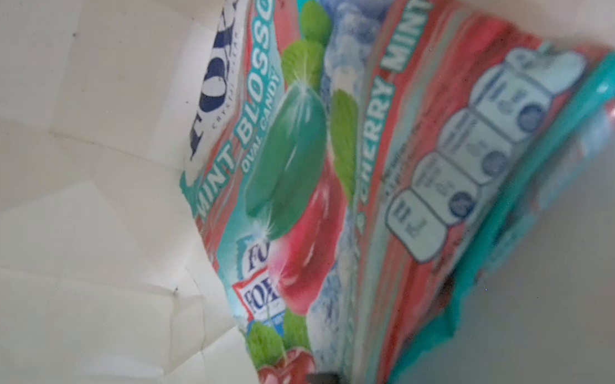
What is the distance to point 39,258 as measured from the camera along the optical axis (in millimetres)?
198

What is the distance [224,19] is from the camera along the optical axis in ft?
0.524

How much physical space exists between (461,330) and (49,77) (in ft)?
0.577

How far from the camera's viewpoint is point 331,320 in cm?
9.8

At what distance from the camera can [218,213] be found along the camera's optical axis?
148 millimetres

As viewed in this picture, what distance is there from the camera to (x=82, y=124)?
0.583ft

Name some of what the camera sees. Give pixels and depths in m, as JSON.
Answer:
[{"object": "teal-red snack pouch", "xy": [340, 140], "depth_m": 0.095}]

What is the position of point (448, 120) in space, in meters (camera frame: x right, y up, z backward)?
(0.029, 0.014, -0.074)

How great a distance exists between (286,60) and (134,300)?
16.4 centimetres

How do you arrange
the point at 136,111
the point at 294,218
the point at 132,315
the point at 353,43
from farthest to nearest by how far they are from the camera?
the point at 132,315 → the point at 136,111 → the point at 294,218 → the point at 353,43

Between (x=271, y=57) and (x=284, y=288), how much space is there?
7.0 cm

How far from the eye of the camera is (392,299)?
0.080 m

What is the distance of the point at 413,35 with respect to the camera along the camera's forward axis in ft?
0.263

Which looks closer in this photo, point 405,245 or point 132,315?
point 405,245

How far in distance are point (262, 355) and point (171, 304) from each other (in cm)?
12.6

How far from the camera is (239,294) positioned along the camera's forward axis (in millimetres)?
131

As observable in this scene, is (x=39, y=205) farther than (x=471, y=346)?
Yes

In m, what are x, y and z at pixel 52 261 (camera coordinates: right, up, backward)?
(-0.121, -0.031, -0.201)
